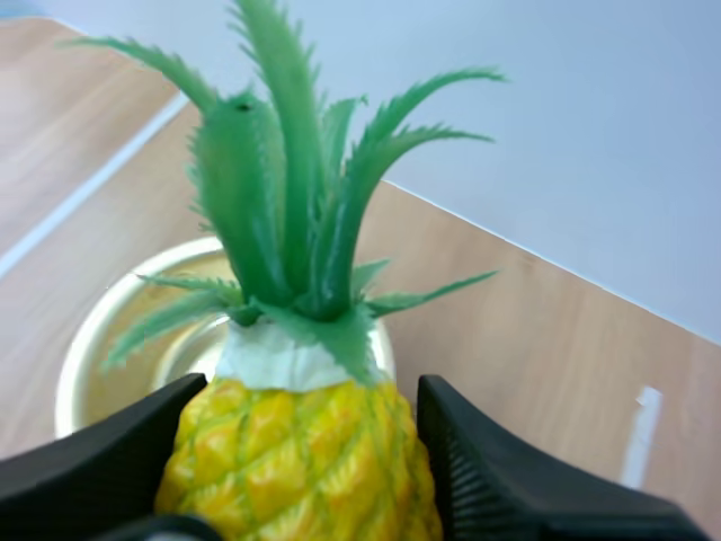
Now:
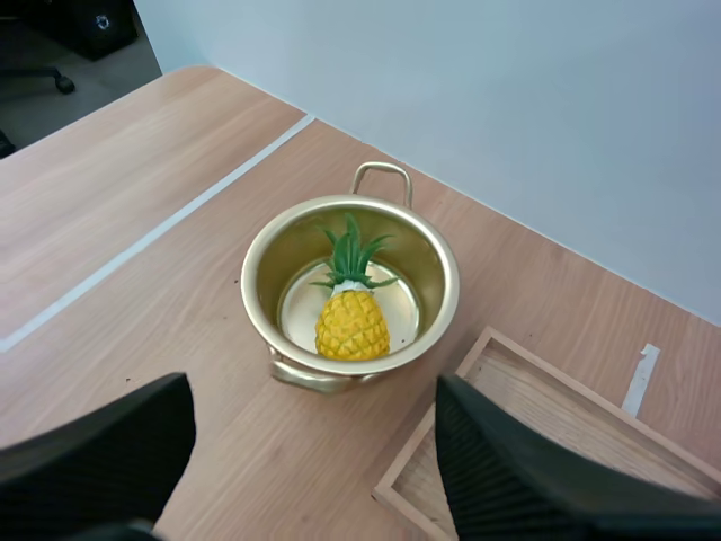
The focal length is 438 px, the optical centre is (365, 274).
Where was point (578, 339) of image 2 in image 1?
[559, 392]
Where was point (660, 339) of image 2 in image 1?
[661, 379]
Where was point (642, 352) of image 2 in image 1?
[640, 400]
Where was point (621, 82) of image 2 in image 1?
[624, 41]
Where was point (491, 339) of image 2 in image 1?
hidden
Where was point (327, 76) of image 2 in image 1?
[196, 33]
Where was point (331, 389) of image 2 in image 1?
out of view
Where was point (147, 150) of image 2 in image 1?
out of view
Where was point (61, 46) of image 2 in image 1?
out of view
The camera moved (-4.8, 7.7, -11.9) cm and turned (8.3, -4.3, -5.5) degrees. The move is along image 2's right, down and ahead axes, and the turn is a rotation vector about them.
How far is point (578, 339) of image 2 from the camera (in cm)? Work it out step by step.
In image 1: (559, 392)
Lens distortion: small
With the camera's turn undone = (559, 392) rotated by (-8.3, 4.3, 5.5) degrees = (595, 491)
Disparity in y = 491 - 339 = 152 px
Pixels from centre = 491 - 274 = 217 px
Depth = (focal length * move down - pixels from centre * move ahead) / disparity = (438 * 7.7 - 217 * (-11.9)) / 152 = (3372.6 - (-2582.3)) / 152 = 5954.9 / 152 = 39.2 cm
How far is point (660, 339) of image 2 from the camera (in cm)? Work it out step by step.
In image 1: (661, 379)
Lens distortion: small
With the camera's turn undone = (661, 379) rotated by (-8.3, 4.3, 5.5) degrees = (713, 491)
Disparity in y = 491 - 339 = 152 px
Pixels from centre = 491 - 274 = 217 px
Depth = (focal length * move down - pixels from centre * move ahead) / disparity = (438 * 7.7 - 217 * (-11.9)) / 152 = (3372.6 - (-2582.3)) / 152 = 5954.9 / 152 = 39.2 cm
